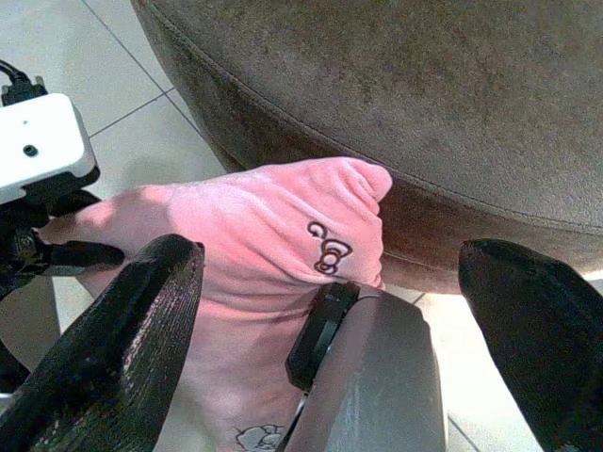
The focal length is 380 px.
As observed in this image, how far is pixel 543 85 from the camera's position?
0.663 feet

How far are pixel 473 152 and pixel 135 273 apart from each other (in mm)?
193

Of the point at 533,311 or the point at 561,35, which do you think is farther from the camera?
the point at 561,35

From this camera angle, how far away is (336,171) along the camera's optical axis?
21.9 cm

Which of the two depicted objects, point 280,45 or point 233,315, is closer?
point 280,45

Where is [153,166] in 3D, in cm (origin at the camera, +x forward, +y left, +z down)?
(62.1, 24.3, -9.4)

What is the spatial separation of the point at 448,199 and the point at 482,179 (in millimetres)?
24

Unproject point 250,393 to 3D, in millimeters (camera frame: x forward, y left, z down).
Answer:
(310, 43, 137)

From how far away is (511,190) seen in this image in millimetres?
218

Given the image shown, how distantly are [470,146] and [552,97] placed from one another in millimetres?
47

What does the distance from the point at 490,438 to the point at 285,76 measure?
48.8 cm

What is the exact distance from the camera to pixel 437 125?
0.210 metres

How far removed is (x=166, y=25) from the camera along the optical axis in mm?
293

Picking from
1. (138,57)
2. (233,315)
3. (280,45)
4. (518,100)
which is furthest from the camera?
(138,57)

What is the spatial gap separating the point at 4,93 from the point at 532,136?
0.270 m

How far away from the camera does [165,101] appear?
0.678m

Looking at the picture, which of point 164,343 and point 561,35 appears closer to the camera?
point 164,343

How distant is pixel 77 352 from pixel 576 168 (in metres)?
0.239

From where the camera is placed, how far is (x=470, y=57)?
0.675 ft

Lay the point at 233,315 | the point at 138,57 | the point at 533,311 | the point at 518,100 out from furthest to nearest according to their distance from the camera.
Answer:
the point at 138,57, the point at 233,315, the point at 518,100, the point at 533,311

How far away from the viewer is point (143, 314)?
65mm

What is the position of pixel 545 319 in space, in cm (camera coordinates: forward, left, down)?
(6.9, -4.4, 1.7)

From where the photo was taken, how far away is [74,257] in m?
0.231
